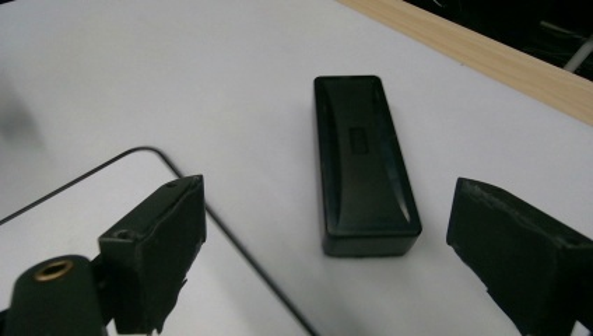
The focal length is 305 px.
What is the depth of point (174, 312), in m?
0.151
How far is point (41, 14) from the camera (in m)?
0.336
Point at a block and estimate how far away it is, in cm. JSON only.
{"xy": [363, 161], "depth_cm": 17.2}
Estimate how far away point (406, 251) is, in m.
0.161
